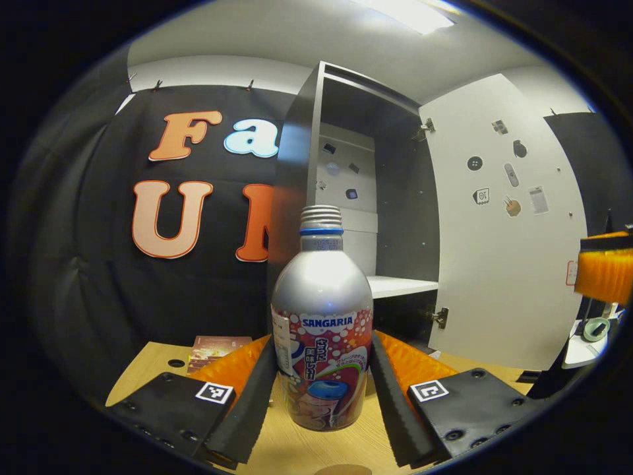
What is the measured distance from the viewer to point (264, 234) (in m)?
0.72

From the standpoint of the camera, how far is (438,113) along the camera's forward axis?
17.19 inches

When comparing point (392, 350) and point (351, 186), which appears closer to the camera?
point (392, 350)

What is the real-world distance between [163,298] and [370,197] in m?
0.84

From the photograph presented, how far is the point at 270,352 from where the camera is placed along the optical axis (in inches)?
4.40

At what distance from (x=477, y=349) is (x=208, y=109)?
4.231 ft

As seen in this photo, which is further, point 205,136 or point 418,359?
point 205,136

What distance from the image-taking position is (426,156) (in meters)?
0.51

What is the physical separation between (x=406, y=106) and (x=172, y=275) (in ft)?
3.20

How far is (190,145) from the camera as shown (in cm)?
64.8

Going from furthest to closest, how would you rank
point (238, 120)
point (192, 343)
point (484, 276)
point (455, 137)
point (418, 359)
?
point (238, 120) → point (192, 343) → point (455, 137) → point (484, 276) → point (418, 359)

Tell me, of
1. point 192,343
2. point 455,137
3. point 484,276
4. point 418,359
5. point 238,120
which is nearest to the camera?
point 418,359

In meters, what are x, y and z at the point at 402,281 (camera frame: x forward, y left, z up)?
(0.501, -0.217, -0.126)

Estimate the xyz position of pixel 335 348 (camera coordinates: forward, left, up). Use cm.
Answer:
(9.3, -0.9, -6.3)

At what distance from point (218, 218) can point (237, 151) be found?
1.004ft

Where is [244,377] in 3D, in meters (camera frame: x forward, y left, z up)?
(0.081, 0.037, -0.079)

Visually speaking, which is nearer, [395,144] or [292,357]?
[292,357]

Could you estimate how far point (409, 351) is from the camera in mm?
98

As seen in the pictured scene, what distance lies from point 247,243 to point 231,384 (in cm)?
65.4

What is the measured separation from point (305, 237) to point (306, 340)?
2.45 inches

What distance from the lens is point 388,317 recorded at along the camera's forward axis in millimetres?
596

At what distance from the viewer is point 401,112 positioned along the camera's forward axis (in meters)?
0.51

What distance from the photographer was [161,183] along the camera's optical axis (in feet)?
1.95
